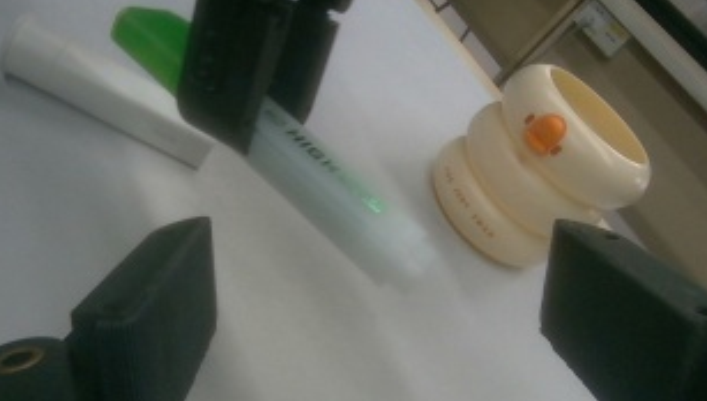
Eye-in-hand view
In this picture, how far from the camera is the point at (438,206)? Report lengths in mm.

337 millimetres

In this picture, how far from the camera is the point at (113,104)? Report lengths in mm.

208 millimetres

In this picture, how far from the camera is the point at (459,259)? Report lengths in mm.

312 millimetres

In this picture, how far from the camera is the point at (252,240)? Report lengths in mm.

225 millimetres

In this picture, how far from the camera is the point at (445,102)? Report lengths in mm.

450 millimetres

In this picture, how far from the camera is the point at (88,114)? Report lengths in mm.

215 millimetres

